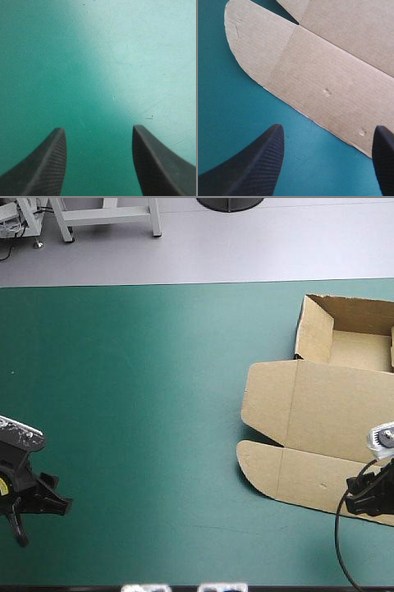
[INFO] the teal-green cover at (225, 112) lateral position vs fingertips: 14 cm to the left
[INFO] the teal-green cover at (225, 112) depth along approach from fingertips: 16 cm
